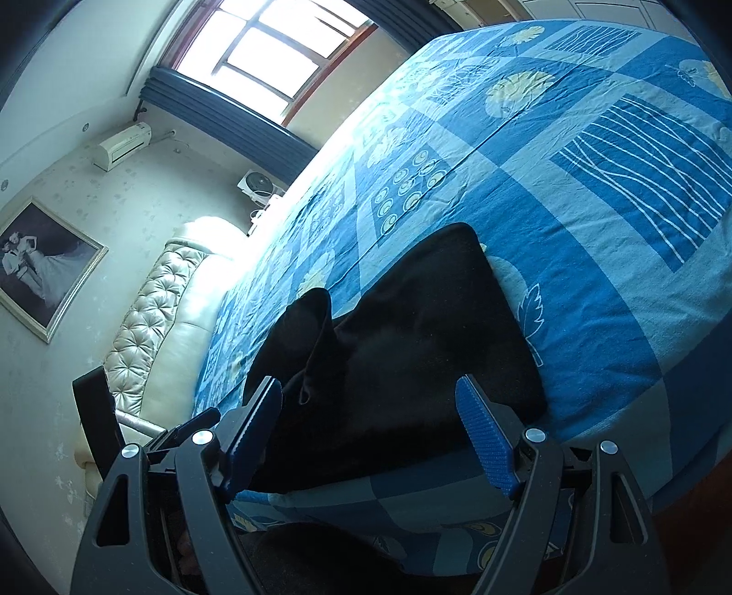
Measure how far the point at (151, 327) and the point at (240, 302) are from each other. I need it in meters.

~0.649 m

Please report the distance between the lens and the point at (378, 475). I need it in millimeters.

~204 mm

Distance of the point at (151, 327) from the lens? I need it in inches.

~46.7 in

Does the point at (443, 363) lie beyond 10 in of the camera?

nope

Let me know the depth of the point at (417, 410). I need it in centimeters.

~17.1 cm

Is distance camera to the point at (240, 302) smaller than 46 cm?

nope

